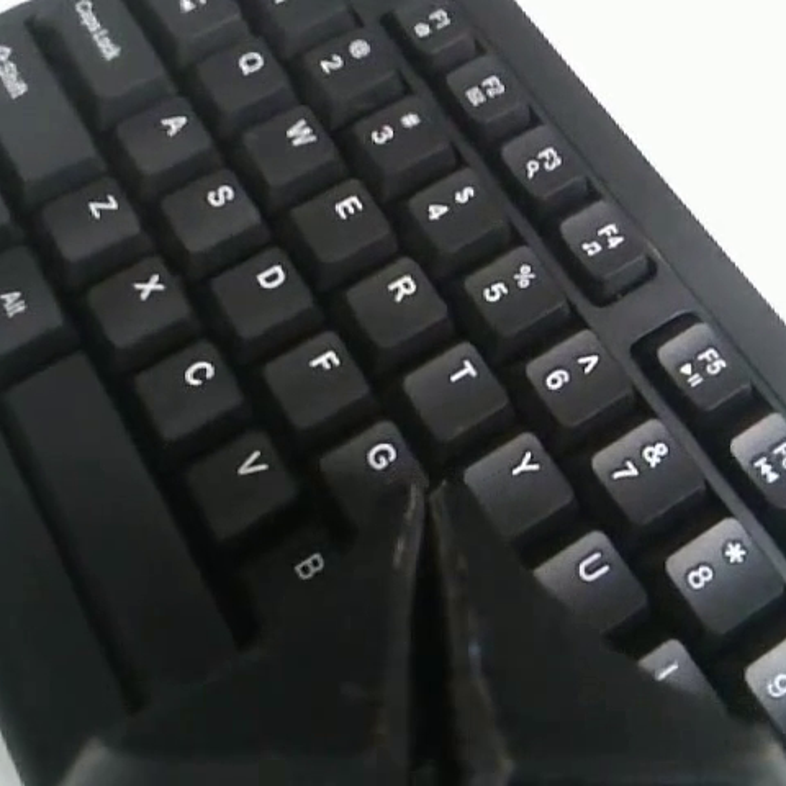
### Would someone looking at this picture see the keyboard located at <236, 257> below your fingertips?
No.

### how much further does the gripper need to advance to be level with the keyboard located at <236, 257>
1.6in ahead.

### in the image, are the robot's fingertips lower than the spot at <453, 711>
No.

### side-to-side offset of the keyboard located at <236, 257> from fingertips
About 1.3in to the left, I think.

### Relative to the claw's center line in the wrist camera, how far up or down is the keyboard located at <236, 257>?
1.6in up.

